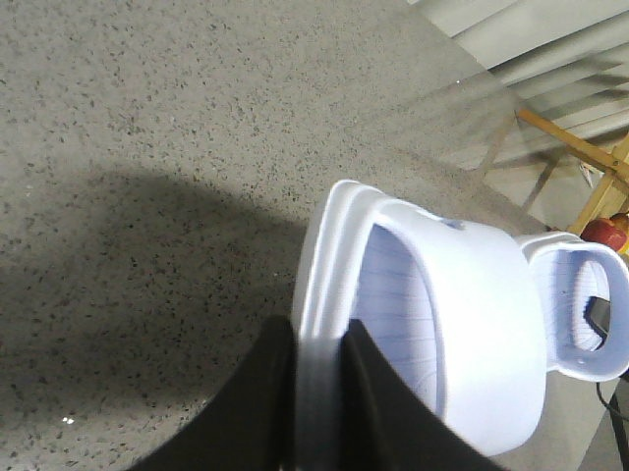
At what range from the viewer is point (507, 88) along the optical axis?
2.989 ft

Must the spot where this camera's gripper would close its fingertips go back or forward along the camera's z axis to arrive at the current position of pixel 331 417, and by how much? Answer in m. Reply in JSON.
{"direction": "back", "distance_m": 0.018}

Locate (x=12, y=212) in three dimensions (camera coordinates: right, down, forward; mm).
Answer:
(-114, -1, 185)

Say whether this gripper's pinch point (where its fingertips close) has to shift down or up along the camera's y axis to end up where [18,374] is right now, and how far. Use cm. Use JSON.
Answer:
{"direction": "down", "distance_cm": 2.3}

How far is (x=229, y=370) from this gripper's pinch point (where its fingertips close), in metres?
0.145

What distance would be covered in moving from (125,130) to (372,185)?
0.231 meters

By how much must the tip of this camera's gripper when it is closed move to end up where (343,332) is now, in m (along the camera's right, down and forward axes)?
(0.006, -0.008, -0.013)

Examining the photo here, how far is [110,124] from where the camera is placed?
0.227 m

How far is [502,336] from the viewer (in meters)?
0.148

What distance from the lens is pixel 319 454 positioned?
9.5 cm

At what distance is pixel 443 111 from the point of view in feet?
1.974

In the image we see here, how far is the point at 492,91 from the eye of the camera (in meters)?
0.817

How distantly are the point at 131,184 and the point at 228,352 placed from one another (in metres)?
0.097

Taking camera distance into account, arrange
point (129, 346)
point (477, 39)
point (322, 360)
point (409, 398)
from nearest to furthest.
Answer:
point (409, 398), point (322, 360), point (129, 346), point (477, 39)

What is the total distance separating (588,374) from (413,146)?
0.287m

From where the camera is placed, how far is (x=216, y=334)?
0.807 ft

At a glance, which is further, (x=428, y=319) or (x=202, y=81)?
(x=202, y=81)

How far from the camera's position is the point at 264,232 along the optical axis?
0.959 feet

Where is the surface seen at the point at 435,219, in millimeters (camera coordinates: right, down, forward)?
(43, 1, 174)

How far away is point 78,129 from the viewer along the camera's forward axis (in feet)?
0.701

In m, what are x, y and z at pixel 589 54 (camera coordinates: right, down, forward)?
(0.473, -0.279, 0.844)

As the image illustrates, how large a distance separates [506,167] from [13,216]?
0.731 m

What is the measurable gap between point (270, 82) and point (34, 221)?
0.188m

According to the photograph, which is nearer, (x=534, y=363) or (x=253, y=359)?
(x=253, y=359)

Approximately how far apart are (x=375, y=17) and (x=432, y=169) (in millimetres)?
170

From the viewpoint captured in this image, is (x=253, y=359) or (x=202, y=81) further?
(x=202, y=81)

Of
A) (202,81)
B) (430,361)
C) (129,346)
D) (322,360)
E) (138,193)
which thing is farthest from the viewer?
(202,81)
